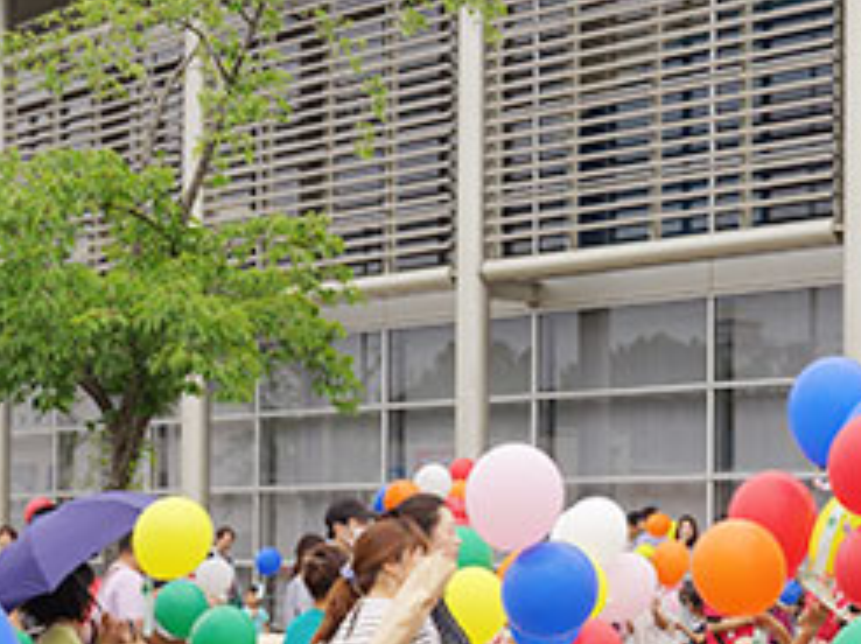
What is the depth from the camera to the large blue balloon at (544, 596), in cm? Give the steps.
Opposite edges: (501, 590), (599, 589)
Real size across the view: about 29.1 cm
Size in the image = sqrt((599 - 501)^2 + (590 - 589)^2) = 98 px
Focal length: about 1870 px
Depth = focal length * real size / size in the image = 1870 * 29.1 / 98 = 555.3 cm
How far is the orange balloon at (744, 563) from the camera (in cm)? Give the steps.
Opposite edges: (738, 519), (738, 619)
Real size across the view: about 28.9 cm
Size in the image = 619 - 519 = 100 px
Depth = focal length * real size / size in the image = 1870 * 28.9 / 100 = 540.4 cm
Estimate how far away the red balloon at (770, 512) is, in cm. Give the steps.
Opposite edges: (738, 486), (807, 553)
Real size across the view: about 28.8 cm
Size in the image = sqrt((807 - 738)^2 + (553 - 486)^2) = 96 px
Depth = focal length * real size / size in the image = 1870 * 28.8 / 96 = 561.0 cm
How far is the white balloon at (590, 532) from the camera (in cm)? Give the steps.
Opposite edges: (562, 512), (628, 550)
Real size across the view: about 26.6 cm
Size in the image = sqrt((628 - 562)^2 + (550 - 512)^2) = 76 px
Depth = focal length * real size / size in the image = 1870 * 26.6 / 76 = 654.5 cm
